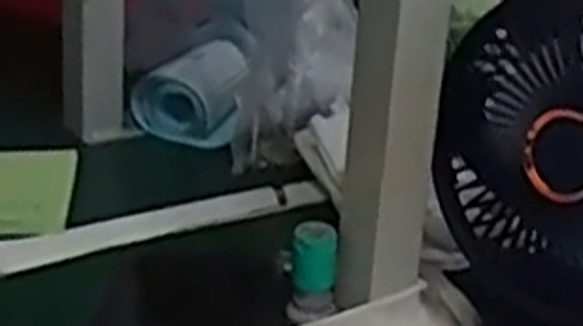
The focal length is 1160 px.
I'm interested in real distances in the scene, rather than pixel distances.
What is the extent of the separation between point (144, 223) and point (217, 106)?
0.508ft

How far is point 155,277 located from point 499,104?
230mm

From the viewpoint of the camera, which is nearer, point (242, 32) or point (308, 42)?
point (308, 42)

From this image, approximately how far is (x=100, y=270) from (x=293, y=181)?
0.529ft

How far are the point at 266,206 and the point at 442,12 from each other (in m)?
0.233

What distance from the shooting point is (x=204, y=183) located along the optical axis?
0.742m

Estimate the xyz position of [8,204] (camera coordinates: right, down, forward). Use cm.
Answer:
(-16.3, 2.4, 67.8)

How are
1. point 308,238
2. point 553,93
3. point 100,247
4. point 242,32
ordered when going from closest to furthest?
point 553,93
point 308,238
point 100,247
point 242,32

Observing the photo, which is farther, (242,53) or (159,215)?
(242,53)

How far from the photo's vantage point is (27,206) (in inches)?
26.73

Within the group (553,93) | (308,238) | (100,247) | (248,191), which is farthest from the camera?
(248,191)

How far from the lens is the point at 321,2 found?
0.768 meters

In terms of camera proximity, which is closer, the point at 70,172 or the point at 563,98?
the point at 563,98

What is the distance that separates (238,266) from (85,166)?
0.127 m

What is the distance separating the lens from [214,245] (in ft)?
2.227

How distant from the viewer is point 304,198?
73.4 cm

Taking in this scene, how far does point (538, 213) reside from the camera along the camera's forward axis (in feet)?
1.731

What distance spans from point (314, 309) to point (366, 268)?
34 millimetres

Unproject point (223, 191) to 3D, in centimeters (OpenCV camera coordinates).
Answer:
(-4.3, 1.8, 73.4)

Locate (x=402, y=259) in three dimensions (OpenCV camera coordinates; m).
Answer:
(0.054, 0.047, 0.564)

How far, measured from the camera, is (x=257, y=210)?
0.709 meters

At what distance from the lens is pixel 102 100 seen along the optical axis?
81.5 cm

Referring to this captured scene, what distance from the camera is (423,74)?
1.723 feet
